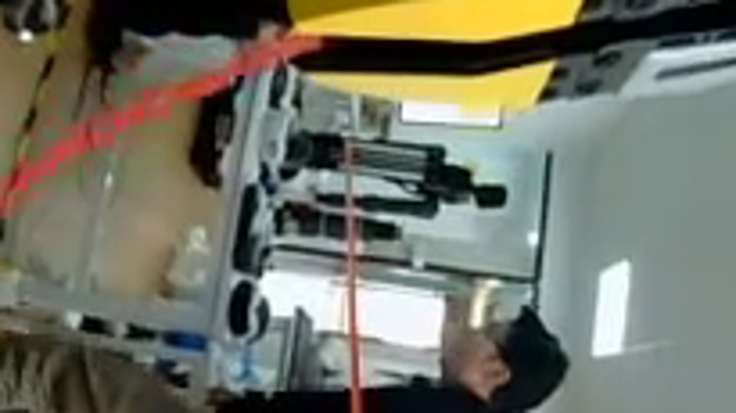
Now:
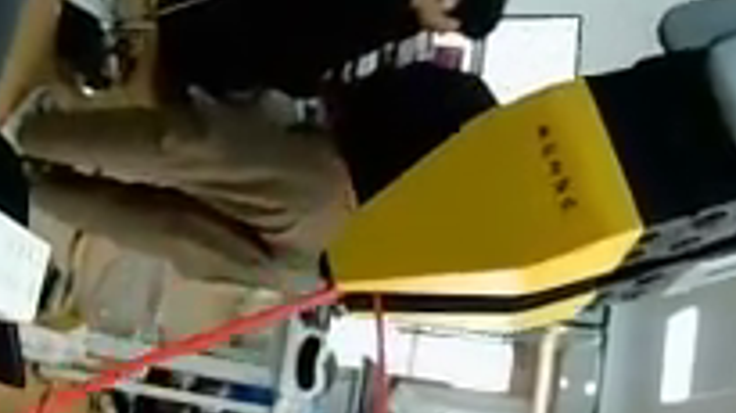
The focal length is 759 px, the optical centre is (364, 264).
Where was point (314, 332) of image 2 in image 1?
[247, 276]
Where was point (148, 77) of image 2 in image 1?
[82, 25]
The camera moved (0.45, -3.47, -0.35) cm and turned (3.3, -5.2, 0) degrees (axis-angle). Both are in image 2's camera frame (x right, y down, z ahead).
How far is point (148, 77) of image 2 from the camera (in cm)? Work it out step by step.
Match in image 1: (82, 25)
Lens distortion: too large to triangulate
Estimated depth ~ 250.4 cm
